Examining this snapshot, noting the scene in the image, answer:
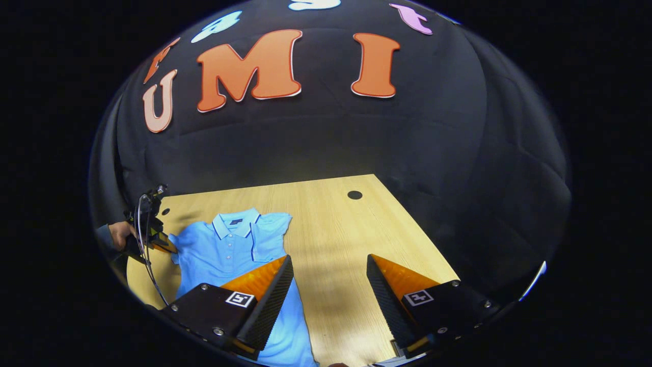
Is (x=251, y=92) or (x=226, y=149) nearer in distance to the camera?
(x=251, y=92)

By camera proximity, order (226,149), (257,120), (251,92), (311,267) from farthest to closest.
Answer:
(226,149) → (257,120) → (251,92) → (311,267)

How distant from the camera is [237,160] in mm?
516

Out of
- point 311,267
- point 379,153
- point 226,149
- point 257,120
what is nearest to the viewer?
point 311,267

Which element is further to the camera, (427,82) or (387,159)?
(387,159)

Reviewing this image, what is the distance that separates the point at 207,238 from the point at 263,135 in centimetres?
39.7

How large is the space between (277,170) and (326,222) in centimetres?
28.6

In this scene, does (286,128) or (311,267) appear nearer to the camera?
(311,267)

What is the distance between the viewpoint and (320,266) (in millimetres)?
316

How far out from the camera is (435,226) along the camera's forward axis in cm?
62.7

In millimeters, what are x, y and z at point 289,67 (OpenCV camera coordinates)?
(-107, -383, 328)

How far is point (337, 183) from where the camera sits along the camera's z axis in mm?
614

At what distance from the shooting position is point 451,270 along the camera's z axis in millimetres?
252

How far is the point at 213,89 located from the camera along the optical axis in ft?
1.043

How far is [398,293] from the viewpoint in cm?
7.4

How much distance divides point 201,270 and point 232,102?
533mm

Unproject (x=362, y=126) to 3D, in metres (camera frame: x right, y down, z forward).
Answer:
(0.117, -0.228, 0.490)

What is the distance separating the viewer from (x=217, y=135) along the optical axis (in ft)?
1.419

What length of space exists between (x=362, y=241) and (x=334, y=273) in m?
0.118

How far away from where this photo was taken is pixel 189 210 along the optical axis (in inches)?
18.38

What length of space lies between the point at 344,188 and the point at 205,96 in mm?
610

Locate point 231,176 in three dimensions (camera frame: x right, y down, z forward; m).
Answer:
(-0.372, -0.051, 0.555)

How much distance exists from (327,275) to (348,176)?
44.3 centimetres
